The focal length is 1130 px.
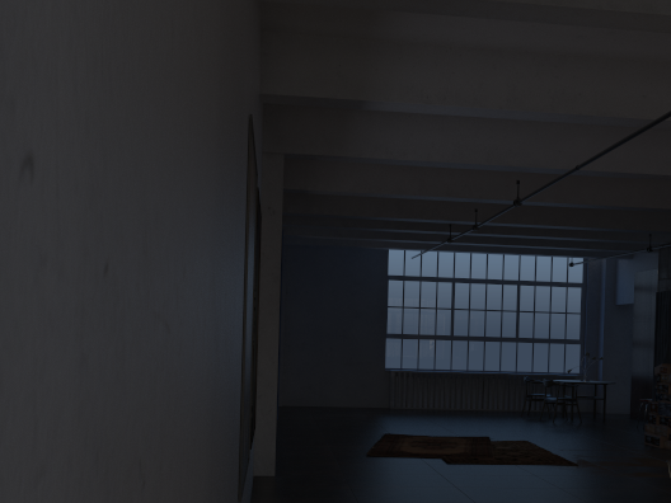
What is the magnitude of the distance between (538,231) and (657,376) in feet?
13.1

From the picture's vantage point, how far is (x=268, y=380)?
40.1 feet

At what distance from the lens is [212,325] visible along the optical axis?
3.14 meters

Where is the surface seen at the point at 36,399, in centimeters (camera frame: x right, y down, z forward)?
(-21, 11, 82)

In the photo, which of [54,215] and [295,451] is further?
[295,451]

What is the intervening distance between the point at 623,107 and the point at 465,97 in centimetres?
137

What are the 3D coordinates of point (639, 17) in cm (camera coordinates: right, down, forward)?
(181, -140, 673)

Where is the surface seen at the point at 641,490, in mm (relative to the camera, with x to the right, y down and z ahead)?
(3184, 2492, 11348)

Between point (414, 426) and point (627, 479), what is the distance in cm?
776

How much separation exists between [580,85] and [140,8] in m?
8.59

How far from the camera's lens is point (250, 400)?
27.6ft

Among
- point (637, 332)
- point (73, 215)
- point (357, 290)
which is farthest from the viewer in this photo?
point (357, 290)

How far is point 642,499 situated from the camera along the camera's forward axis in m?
10.7

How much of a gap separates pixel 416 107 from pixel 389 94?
0.94ft

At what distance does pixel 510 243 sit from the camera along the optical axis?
72.3 ft

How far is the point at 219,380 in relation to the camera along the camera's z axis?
359 cm

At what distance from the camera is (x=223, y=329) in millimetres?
3772

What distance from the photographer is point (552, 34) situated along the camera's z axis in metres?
9.04

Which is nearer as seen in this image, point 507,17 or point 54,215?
point 54,215

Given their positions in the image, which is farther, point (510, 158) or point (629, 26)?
point (510, 158)

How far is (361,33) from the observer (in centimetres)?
934

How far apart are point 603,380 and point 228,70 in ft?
74.4

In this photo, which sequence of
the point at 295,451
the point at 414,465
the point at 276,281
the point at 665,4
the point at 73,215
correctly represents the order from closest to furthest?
the point at 73,215 < the point at 665,4 < the point at 276,281 < the point at 414,465 < the point at 295,451
